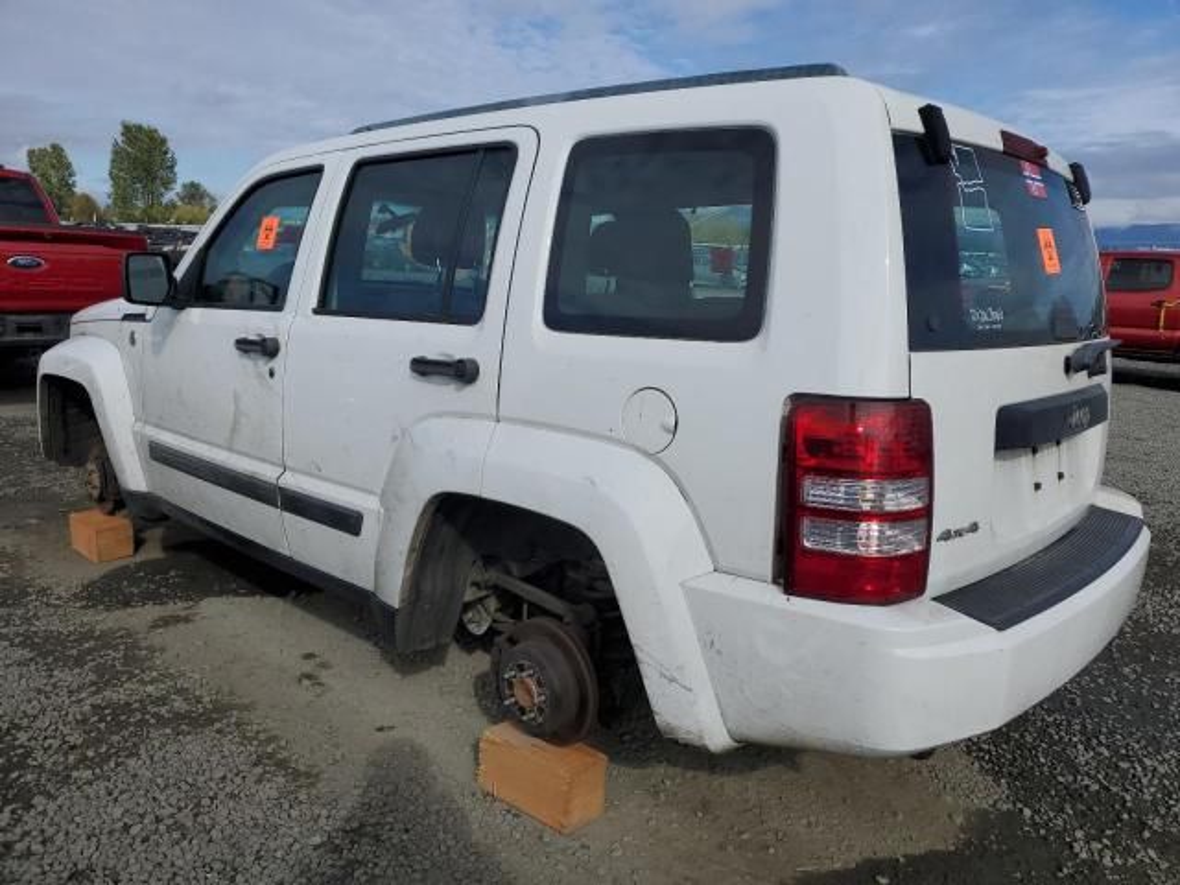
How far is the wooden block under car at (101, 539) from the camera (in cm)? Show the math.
Edge pixels: (69, 535), (134, 535)
Real span ≈ 32.6 cm
Span in pixels = 134 − 69 = 65 px
Focal length ≈ 970 px
Depth = focal length × real span / span in pixels = 970 × 32.6 / 65 = 486.5 cm
